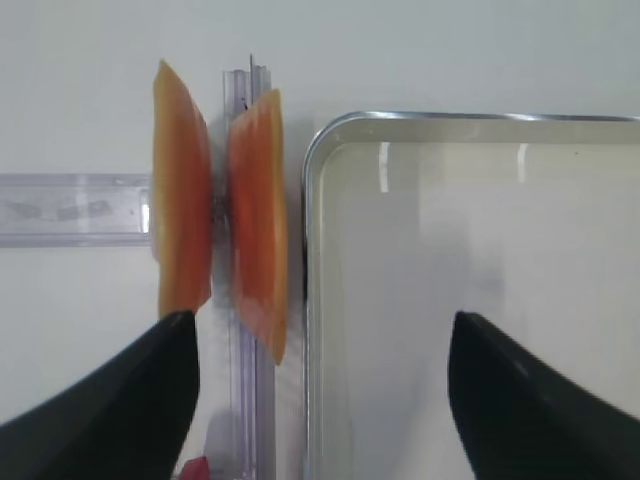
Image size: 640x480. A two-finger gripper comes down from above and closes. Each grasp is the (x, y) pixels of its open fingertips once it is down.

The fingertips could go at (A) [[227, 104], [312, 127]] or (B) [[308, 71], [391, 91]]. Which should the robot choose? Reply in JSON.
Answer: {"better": "A", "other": "misses"}

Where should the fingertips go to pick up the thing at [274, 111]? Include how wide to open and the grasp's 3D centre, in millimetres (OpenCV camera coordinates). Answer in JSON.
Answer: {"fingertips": [[228, 255], [305, 251]], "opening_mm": 28, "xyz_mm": [-20, 13, 180]}

